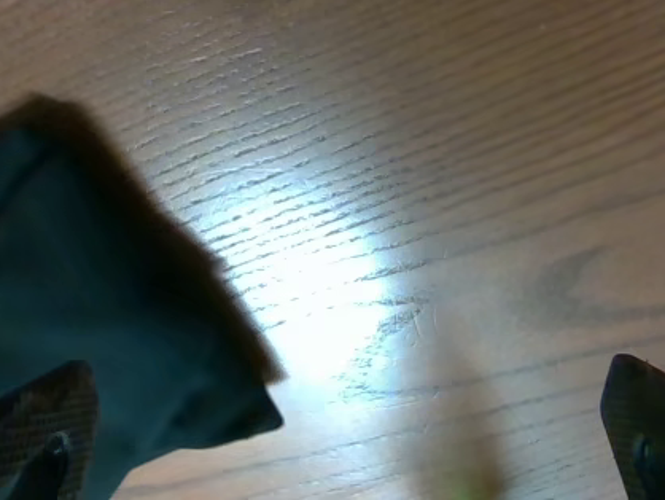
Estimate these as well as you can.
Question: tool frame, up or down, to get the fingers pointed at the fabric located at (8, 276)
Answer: Down.

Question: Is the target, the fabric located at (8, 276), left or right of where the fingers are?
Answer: Left.

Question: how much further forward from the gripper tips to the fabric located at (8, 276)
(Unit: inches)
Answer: Approx. 3.8 in.

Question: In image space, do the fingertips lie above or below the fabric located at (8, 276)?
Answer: Below.

